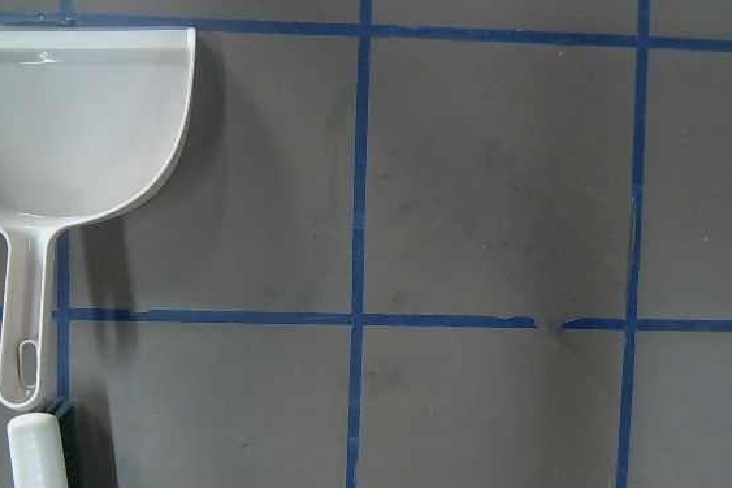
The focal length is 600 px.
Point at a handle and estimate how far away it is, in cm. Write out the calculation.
Position in the image: (31, 259)
Opposite edges: (21, 409), (30, 231)
Size in the image = sqrt((30 - 21)**2 + (409 - 231)**2) = 178 px
Actual size ~ 13.1 cm
Distance = focal length * actual size / size in the image = 600 * 13.1 / 178 = 44.2 cm
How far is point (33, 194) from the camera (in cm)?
49.0
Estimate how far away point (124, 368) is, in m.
0.502
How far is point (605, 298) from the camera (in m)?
0.515
